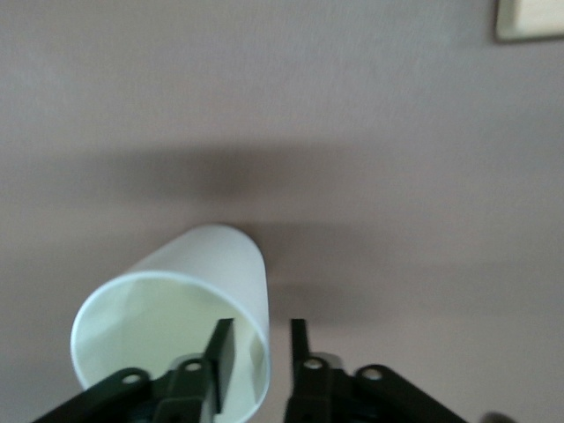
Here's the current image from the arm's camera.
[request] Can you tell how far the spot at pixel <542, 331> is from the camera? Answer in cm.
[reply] 20.6 centimetres
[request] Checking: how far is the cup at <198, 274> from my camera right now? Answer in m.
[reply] 0.129 metres
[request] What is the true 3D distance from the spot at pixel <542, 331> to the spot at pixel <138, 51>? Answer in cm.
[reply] 27.8 centimetres
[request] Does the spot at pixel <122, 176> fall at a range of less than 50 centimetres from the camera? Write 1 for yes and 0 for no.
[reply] 1
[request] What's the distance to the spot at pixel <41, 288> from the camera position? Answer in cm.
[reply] 20.9 centimetres
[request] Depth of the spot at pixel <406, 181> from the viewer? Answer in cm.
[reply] 18.2 centimetres
